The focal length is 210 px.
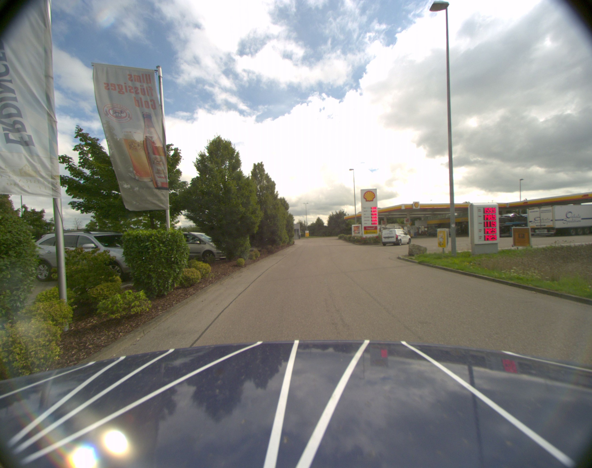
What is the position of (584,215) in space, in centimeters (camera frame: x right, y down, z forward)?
(3777, -275, 2736)

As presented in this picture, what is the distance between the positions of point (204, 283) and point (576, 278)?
9756mm

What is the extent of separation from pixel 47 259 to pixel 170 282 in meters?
1.86

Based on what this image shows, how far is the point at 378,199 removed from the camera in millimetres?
27056

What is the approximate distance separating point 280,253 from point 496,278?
13180 mm

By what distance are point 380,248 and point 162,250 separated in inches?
686

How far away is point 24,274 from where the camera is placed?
117 inches

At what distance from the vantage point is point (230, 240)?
375 inches

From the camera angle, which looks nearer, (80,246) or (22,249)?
(22,249)

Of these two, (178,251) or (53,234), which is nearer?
(53,234)

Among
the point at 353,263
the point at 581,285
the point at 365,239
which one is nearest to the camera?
the point at 581,285

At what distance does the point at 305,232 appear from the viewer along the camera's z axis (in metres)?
78.1

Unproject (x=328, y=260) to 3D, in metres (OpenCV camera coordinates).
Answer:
(1.84, 1.38, 12.10)

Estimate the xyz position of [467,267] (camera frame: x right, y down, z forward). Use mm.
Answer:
(6385, 1165, 7807)

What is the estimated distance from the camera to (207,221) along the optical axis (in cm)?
885

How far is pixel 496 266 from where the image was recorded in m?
7.63

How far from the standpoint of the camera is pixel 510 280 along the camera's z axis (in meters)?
6.00

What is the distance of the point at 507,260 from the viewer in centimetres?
782

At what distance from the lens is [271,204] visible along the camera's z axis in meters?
15.2

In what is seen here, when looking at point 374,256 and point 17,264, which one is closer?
point 17,264

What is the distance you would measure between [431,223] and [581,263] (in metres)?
66.3

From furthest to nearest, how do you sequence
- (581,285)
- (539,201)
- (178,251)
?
(539,201) > (581,285) > (178,251)

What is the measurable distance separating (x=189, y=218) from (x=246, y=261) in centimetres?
355
